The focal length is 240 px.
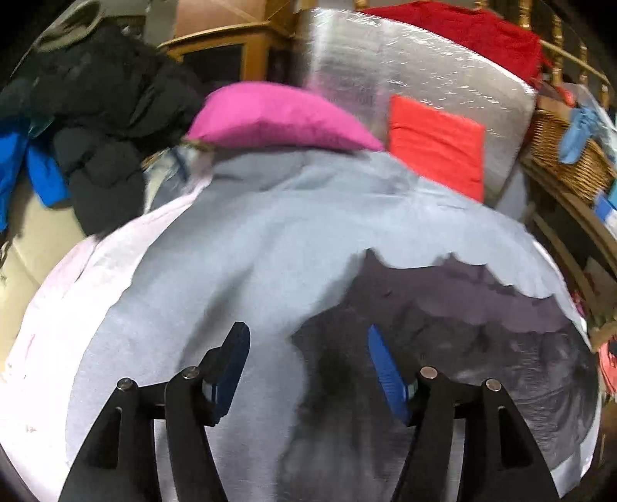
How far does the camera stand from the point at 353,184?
0.484 m

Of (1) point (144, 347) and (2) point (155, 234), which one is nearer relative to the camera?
(1) point (144, 347)

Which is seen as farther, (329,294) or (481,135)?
(481,135)

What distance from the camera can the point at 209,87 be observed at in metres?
0.556

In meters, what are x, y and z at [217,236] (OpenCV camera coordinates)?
(-0.139, -0.043, 0.342)

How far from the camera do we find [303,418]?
0.174m

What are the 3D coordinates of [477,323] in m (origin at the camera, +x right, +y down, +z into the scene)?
(0.199, 0.069, 0.222)

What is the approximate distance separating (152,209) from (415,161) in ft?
2.506

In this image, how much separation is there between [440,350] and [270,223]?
298mm

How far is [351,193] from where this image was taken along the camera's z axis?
0.482 m

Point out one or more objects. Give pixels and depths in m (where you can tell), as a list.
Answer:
- wicker basket (587, 172)
- grey bed sheet (251, 251): 0.323 m
- pink pillow (278, 116): 0.374 m
- dark quilted jacket (482, 340): 0.204 m
- red cushion (436, 143): 0.671 m
- silver foil mat (405, 66)

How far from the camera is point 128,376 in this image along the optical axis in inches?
7.23

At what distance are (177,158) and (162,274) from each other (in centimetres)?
29.3

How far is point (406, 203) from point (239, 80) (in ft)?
2.025

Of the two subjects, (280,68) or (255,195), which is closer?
(255,195)

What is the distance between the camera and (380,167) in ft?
1.680

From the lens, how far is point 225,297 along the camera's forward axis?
0.876 ft

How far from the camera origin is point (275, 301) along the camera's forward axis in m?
0.268
